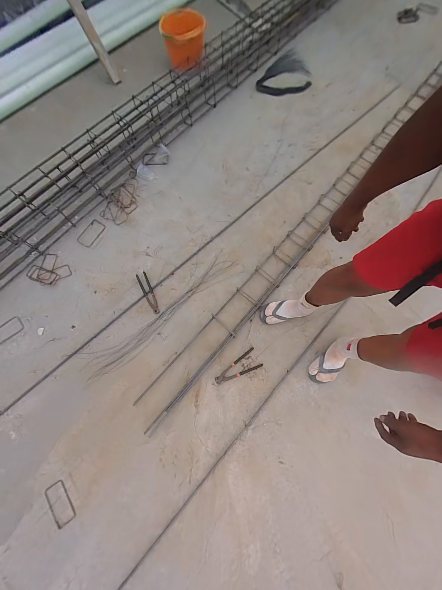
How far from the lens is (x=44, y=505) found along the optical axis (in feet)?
2.97

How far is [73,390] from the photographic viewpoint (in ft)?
3.35

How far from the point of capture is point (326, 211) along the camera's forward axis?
1.30 metres

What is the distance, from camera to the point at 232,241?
49.99 inches

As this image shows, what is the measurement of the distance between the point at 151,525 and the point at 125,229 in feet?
4.44

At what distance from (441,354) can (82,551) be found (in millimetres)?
1374

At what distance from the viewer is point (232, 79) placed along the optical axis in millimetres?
1603

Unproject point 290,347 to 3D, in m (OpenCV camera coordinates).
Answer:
(0.334, 0.251, 1.092)

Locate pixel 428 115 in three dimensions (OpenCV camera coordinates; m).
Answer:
(0.308, -0.266, 0.337)

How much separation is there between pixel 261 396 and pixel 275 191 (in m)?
1.14

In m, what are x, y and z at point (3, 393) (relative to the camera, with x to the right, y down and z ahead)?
(-1.005, 0.455, 1.045)

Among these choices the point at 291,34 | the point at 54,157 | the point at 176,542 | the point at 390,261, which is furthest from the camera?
the point at 291,34

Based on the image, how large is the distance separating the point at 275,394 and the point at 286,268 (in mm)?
625

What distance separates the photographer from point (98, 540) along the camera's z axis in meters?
0.87

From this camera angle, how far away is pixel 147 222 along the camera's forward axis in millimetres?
1299

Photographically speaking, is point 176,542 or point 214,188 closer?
point 176,542

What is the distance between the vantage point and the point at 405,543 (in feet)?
3.09

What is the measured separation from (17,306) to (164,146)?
1238mm

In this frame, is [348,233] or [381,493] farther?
[381,493]

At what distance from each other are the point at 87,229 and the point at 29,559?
1440 mm

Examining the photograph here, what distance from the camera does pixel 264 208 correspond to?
4.392 ft

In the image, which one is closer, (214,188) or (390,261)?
(390,261)

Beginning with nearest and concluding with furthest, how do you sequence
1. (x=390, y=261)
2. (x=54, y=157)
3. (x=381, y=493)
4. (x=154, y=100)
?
(x=390, y=261)
(x=381, y=493)
(x=54, y=157)
(x=154, y=100)
